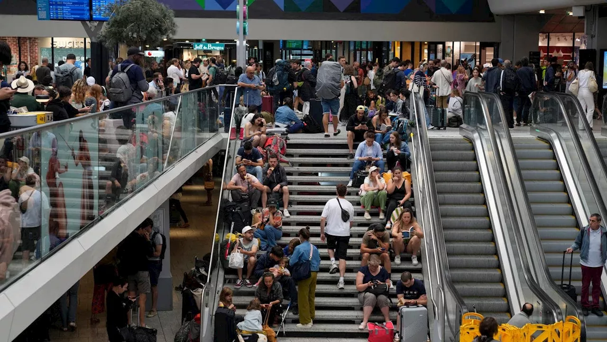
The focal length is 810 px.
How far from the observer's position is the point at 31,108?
1064 cm

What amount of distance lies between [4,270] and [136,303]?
814 cm

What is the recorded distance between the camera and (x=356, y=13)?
109ft

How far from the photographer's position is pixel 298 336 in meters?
13.3

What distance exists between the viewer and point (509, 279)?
13562mm

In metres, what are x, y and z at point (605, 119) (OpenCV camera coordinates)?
(6.64, -1.12, 17.86)

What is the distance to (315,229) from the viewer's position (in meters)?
15.5

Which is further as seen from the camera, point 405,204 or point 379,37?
point 379,37

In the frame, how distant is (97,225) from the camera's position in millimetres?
9102

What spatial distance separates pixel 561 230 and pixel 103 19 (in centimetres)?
1278

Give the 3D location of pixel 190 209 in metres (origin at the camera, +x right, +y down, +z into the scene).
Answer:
(-3.44, 1.16, 24.75)

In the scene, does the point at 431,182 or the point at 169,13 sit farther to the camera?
the point at 169,13

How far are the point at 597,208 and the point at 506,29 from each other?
20.3m

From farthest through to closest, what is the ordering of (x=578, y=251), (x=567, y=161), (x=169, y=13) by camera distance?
(x=169, y=13), (x=567, y=161), (x=578, y=251)

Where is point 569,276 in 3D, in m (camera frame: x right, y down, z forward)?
(4.36, 1.72, 13.32)

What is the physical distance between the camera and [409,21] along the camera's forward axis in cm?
3356

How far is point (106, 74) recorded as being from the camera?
22.5 meters

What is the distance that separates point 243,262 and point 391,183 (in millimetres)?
3316

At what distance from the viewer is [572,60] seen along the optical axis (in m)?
33.8

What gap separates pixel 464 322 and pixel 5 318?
6654mm

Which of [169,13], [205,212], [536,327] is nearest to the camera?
[536,327]

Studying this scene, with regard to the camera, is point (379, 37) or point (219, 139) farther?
point (379, 37)

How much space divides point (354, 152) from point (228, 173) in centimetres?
310
